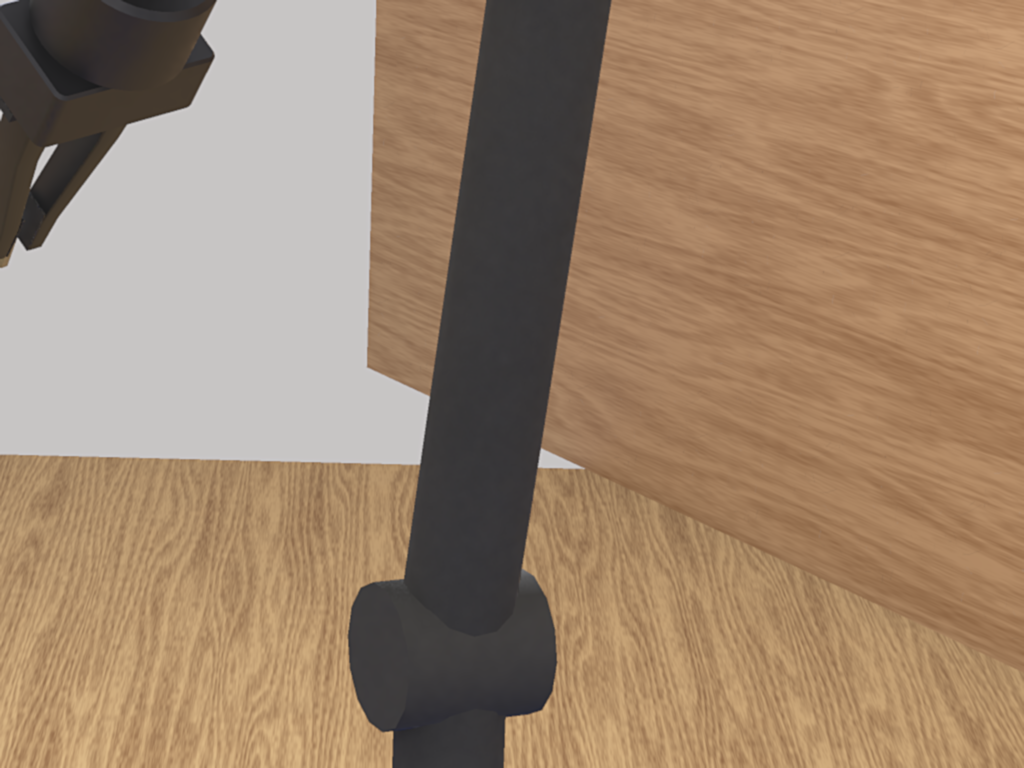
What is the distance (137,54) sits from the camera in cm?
159.6

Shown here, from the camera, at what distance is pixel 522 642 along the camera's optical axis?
51.52 inches

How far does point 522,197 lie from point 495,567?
140mm

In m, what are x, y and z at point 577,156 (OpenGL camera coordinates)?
(0.022, 0.075, -1.231)

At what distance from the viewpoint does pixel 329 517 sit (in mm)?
5601

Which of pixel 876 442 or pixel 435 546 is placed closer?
pixel 435 546

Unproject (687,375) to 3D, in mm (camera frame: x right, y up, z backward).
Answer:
(266, 13, -5643)

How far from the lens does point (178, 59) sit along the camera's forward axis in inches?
63.60

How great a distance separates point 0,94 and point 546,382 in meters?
0.451

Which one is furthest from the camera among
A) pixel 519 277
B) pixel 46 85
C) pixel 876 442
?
pixel 876 442

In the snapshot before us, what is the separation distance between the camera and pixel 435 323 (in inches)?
249.61

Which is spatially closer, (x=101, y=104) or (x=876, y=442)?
(x=101, y=104)

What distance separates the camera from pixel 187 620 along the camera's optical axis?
5064 mm

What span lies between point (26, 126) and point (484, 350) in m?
0.435

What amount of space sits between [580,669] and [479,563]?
3637mm

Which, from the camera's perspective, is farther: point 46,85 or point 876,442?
point 876,442

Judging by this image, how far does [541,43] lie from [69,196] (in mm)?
561

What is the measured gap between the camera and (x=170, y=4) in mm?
1586

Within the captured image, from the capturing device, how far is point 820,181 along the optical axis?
17.342 feet

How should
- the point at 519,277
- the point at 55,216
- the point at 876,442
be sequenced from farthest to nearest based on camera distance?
the point at 876,442 → the point at 55,216 → the point at 519,277

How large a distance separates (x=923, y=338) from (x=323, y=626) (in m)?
0.910

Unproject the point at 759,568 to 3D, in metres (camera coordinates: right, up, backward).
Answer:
(0.360, -0.268, -5.410)

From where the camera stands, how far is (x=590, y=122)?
1.230 meters
